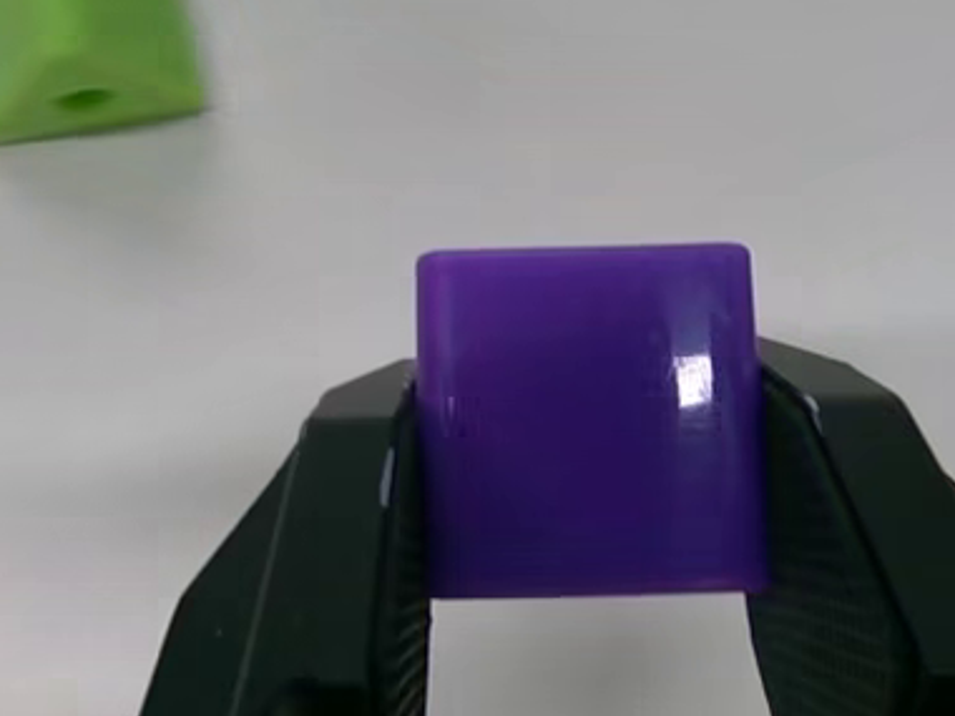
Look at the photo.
Set the gripper width for the purple plastic block seen at (589, 378): how wide is it? -> 2.9 cm
what is distance of the purple plastic block seen at (589, 378) to the camera -> 8.3 cm
